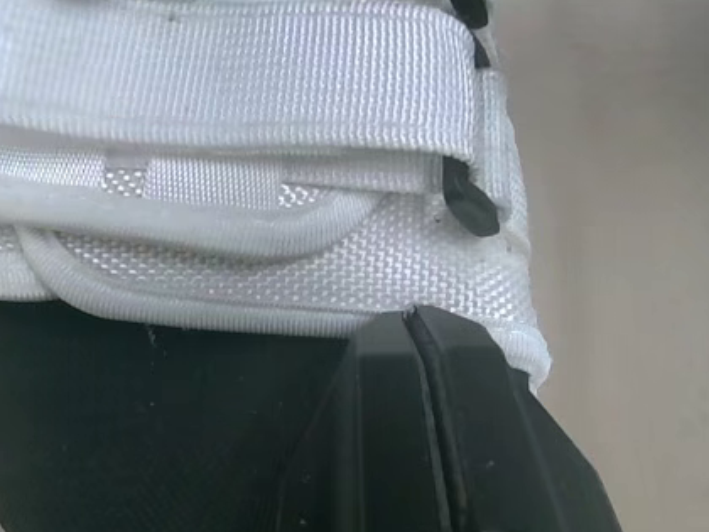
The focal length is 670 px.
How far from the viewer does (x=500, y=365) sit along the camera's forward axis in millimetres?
73

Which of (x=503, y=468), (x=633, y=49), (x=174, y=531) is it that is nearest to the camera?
(x=503, y=468)

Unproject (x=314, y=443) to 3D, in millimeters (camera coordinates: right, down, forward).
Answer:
(-4, 18, 67)

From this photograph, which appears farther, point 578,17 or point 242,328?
point 578,17

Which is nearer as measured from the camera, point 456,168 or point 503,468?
point 503,468

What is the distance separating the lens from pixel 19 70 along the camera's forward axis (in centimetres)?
9.9

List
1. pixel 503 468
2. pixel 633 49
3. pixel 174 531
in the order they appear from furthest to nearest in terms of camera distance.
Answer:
1. pixel 633 49
2. pixel 174 531
3. pixel 503 468

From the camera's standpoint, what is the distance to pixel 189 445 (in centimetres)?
9.4

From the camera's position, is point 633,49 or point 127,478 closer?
point 127,478

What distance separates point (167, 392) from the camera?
0.323 feet

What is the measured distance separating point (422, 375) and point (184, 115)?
0.178 ft

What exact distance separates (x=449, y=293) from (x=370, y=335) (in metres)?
0.02

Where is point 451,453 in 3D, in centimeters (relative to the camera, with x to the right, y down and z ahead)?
(0.9, 1.7, 6.0)

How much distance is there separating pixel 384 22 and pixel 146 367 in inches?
2.50

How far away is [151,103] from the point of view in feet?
0.33

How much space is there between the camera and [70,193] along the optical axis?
0.10m

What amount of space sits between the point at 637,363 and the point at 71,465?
0.11 metres

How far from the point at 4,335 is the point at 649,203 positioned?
0.15 m

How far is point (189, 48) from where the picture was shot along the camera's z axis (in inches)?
4.05

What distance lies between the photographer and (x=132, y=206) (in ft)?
0.33

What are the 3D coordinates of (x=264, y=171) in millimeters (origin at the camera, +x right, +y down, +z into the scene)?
(-13, -14, 100)

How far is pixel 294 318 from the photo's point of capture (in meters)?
0.10

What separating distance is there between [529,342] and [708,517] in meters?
0.05
